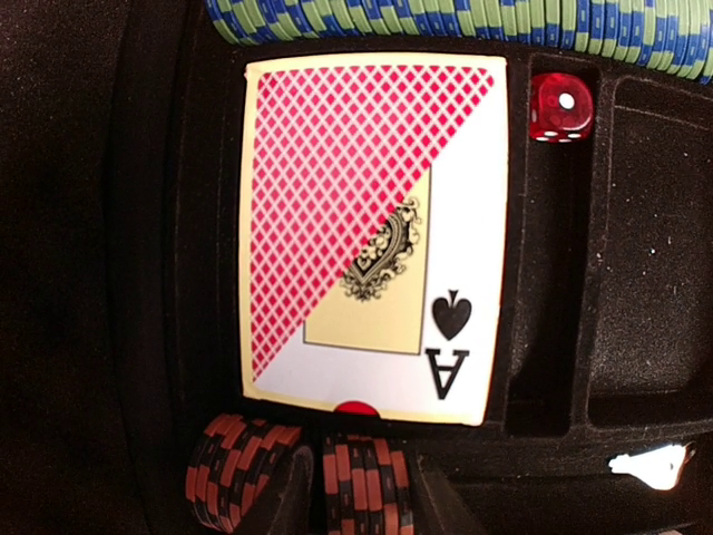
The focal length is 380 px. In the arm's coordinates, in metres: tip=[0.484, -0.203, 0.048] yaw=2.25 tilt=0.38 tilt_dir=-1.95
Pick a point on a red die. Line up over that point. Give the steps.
Red die: at (560, 99)
Where the gripper would land: (356, 471)
Offset right in the image ≈ 0.054 m
Offset up in the image ≈ 0.095 m
Image right, in the arm's axes = (cos(yaw), sin(yaw)) = (cos(2.25), sin(2.25)) = (-0.628, 0.778)
Image up, in the arm's axes = (-sin(yaw), cos(yaw)) = (-0.778, -0.628)
Move = offset right * image right + offset up * image up = 0.054 * (-0.628, 0.778) + 0.095 * (-0.778, -0.628) = (-0.108, -0.018) m
Target = tip + move = (0.484, -0.203) + (-0.108, -0.018) = (0.376, -0.221) m
Distance to move = sqrt((-0.108)^2 + (-0.018)^2) = 0.109 m
Lined up to begin with (within 0.02 m)? 0.109 >= 0.02, so no
